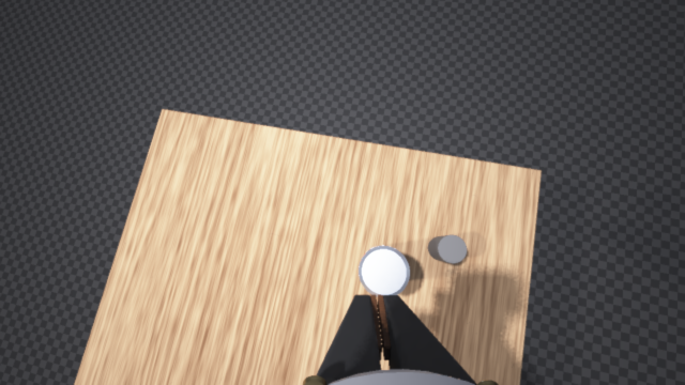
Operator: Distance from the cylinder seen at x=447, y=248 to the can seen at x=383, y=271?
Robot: ~10.7 cm
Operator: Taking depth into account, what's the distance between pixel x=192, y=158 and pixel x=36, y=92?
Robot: ~161.7 cm
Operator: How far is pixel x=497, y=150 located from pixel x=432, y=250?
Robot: ~95.6 cm
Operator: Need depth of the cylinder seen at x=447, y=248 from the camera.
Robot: ~36.4 cm
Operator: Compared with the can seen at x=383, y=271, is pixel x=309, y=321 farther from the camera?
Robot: yes
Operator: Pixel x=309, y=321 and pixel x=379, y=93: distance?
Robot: ~105.8 cm
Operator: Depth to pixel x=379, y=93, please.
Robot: ~126.7 cm
